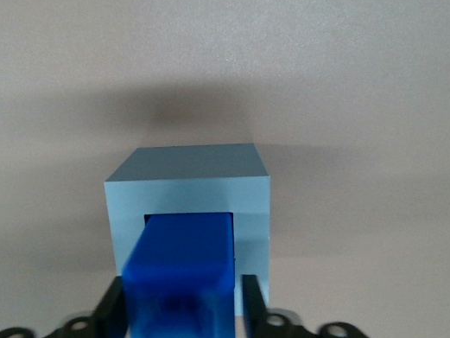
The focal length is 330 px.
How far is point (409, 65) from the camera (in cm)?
23.7
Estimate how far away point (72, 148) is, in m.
0.258
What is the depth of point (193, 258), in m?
0.137
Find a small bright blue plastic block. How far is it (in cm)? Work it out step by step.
Position in the image: (180, 267)
Opposite edges: (125, 293), (234, 290)
Size in pixels = √((234 − 125)² + (293 − 290)²) = 109 px
Actual size ≈ 4.3 cm
Depth = focal length × actual size ÷ size in pixels = 330 × 4.3 ÷ 109 = 13.0 cm
